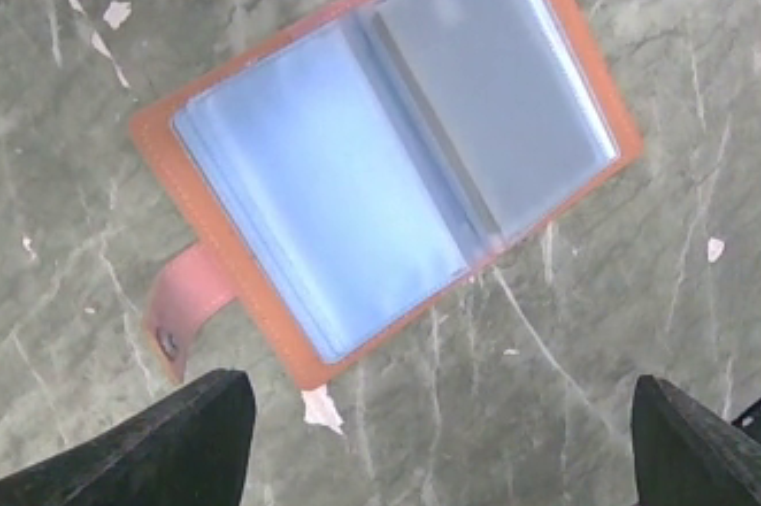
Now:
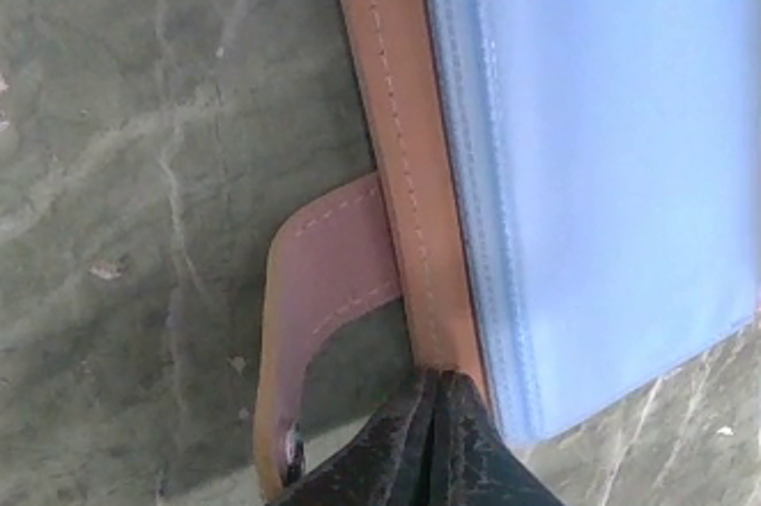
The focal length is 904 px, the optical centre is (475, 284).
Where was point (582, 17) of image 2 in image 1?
[264, 144]
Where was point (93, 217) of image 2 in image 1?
[78, 286]
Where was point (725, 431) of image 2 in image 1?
[510, 352]
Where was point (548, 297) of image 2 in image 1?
[309, 277]
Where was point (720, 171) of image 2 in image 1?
[388, 193]
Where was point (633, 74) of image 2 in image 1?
[306, 161]
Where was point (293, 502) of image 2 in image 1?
on the gripper
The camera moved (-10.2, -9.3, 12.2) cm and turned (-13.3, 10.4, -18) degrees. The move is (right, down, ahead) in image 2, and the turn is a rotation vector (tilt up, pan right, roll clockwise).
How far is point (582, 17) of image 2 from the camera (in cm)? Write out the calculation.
Match in image 1: (264, 144)
Lens distortion: small
With the camera's turn undone = (264, 144) rotated by (13.3, -10.4, 18) degrees = (158, -193)
Shift in x = 158 - 582 = -424 px
Pixels from centre = 158 - 475 = -317 px
Depth = (focal length · move right - pixels from centre · move ahead) / shift = (904 · (-10.2) - (-317) · 12.2) / (-424) = (-9220.8 - (-3867.4)) / (-424) = -5353.4 / (-424) = 12.6 cm
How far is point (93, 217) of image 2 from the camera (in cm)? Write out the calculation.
Match in image 1: (78, 286)
Lens distortion: small
With the camera's turn undone = (78, 286) rotated by (13.3, -10.4, 18) degrees = (-102, -109)
Shift in y = -109 - 217 = -326 px
Pixels from centre = -109 - 284 = -393 px
Depth = (focal length · move down - pixels from centre · move ahead) / shift = (904 · (-9.3) - (-393) · 12.2) / (-326) = (-8407.2 - (-4794.6)) / (-326) = -3612.6 / (-326) = 11.1 cm
